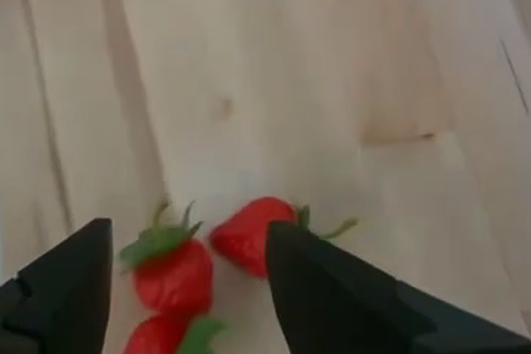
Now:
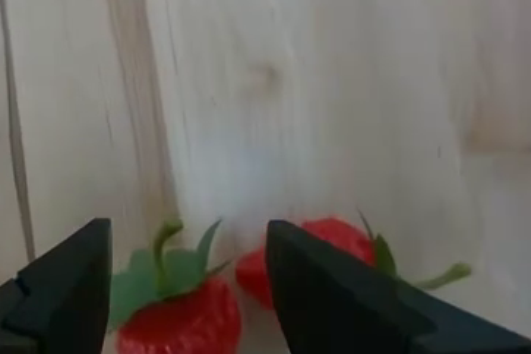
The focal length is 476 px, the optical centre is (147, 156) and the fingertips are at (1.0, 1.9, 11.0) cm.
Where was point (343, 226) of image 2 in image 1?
[274, 200]
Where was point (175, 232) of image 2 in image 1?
[166, 207]
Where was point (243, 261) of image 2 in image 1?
[212, 225]
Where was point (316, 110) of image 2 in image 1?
[257, 124]
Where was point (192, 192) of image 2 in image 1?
[176, 184]
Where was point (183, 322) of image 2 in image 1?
[177, 264]
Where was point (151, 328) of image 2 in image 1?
[156, 269]
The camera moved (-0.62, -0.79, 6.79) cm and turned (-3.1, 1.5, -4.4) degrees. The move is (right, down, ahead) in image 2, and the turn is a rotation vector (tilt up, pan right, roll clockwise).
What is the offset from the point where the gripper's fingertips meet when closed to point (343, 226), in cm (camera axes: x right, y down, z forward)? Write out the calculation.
Same point in image 1: (274, 200)
Lens distortion: small
Without the rotation = (274, 200) rotated by (3.1, -1.5, 4.4) degrees = (258, 183)
Parallax in x = 258 - 343 = -85 px
Pixels from centre = 258 - 147 = 111 px
Depth = (focal length * move right - pixels from centre * move ahead) / parallax = (476 * (-0.62) - 111 * 6.79) / (-85) = (-295.12 - 753.69) / (-85) = -1048.81 / (-85) = 12.3 cm
Right of the camera = (x - centre x) * depth / focal length = (343 - 147) * 12.3 / 476 = 5.1 cm
Down from the camera = (y - centre y) * depth / focal length = (226 - 156) * 12.3 / 476 = 1.8 cm
From the fingertips = (right, down, depth) - fingertips = (5.1, 1.8, 12.3) - (1.0, 1.9, 11.0) = (4.1, -0.1, 1.3) cm
Between the fingers? maybe
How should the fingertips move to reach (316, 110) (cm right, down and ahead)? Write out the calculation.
Same point in image 1: (257, 124)
Lens distortion: small
Without the rotation = (257, 124) rotated by (3.1, -1.5, 4.4) degrees = (248, 106)
Parallax in x = 248 - 316 = -68 px
Pixels from centre = 248 - 147 = 101 px
Depth = (focal length * move right - pixels from centre * move ahead) / parallax = (476 * (-0.62) - 101 * 6.79) / (-68) = (-295.12 - 685.79) / (-68) = -980.91 / (-68) = 14.4 cm
Right of the camera = (x - centre x) * depth / focal length = (316 - 147) * 14.4 / 476 = 5.1 cm
Down from the camera = (y - centre y) * depth / focal length = (110 - 156) * 14.4 / 476 = -1.4 cm
From the fingertips = (right, down, depth) - fingertips = (5.1, -1.4, 14.4) - (1.0, 1.9, 11.0) = (4.1, -3.3, 3.4) cm
Between the fingers? no
